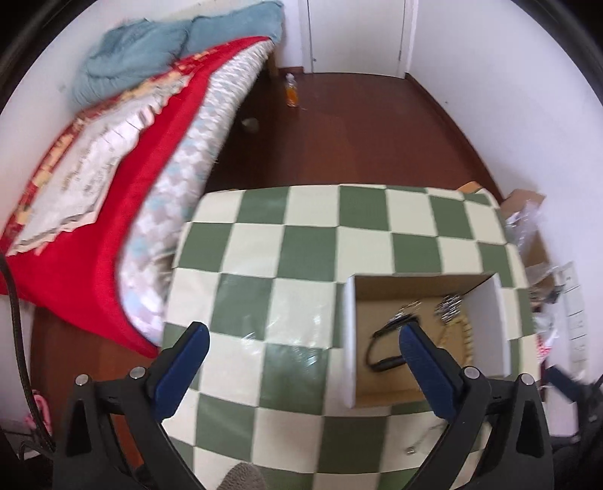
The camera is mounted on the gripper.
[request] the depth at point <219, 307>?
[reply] roughly 10.7 in
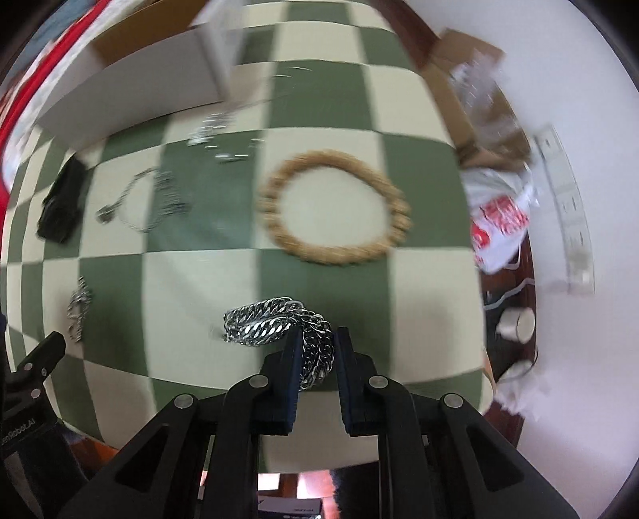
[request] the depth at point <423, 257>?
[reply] roughly 5.3 in
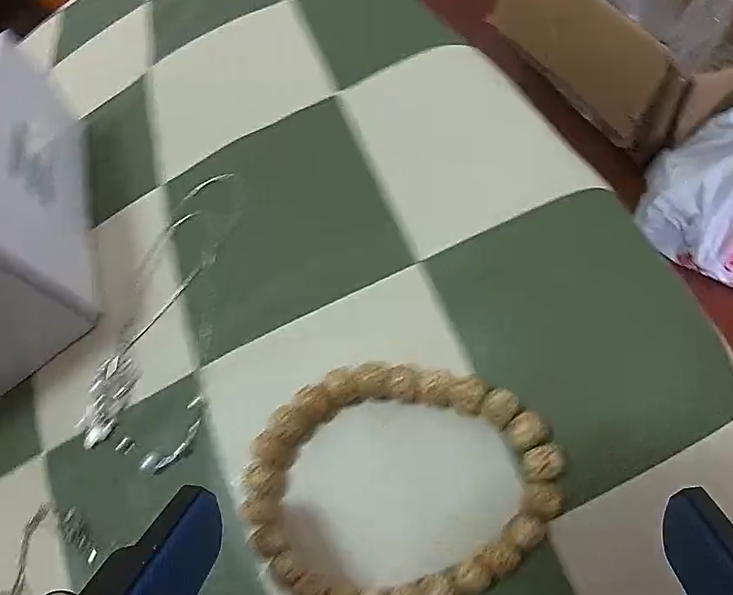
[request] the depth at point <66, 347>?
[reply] roughly 7.0 in
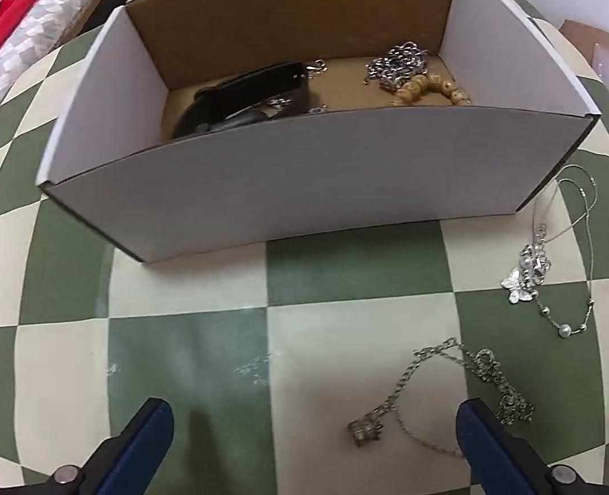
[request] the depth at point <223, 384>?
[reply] roughly 4.9 in
